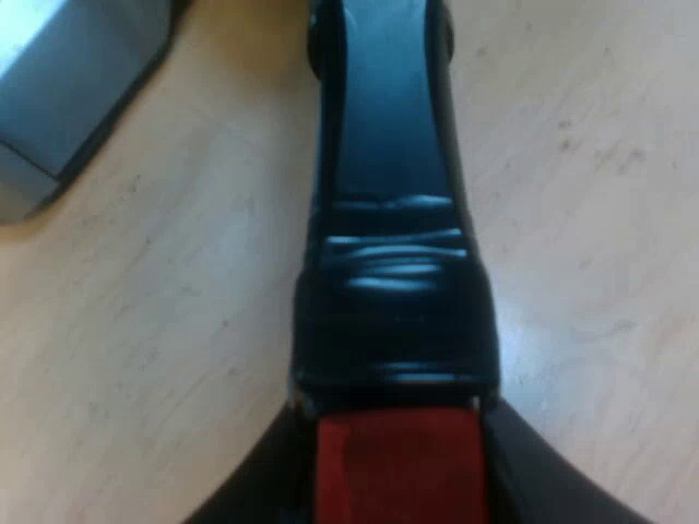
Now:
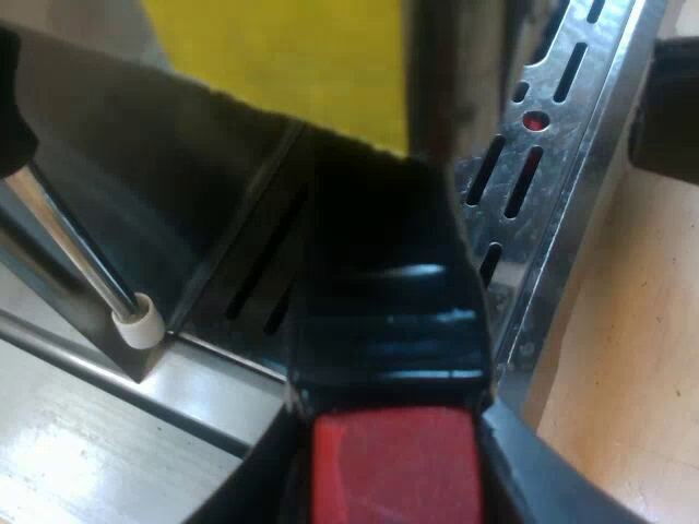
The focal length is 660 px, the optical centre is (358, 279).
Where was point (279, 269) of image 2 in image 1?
out of view
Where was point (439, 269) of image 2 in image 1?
moved
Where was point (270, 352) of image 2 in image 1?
out of view
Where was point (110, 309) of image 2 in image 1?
out of view
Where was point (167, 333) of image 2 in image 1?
out of view
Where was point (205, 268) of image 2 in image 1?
out of view
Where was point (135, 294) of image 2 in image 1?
out of view
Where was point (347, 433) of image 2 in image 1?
moved
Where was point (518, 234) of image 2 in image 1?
out of view
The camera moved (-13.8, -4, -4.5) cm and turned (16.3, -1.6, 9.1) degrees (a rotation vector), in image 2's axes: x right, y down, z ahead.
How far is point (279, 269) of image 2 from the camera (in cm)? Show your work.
In image 1: out of view, so can't triangulate
Depth: about 24.7 cm
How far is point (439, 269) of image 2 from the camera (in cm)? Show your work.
In image 1: it moved, so can't triangulate
Depth: about 9.1 cm
